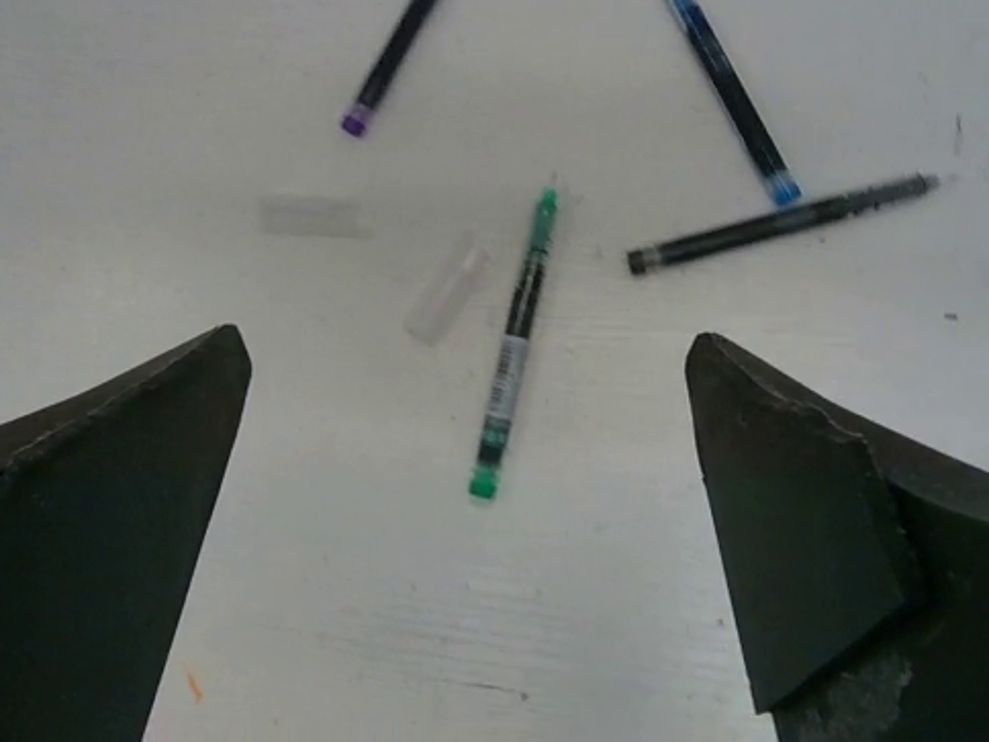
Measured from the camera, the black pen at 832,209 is 290 mm away.
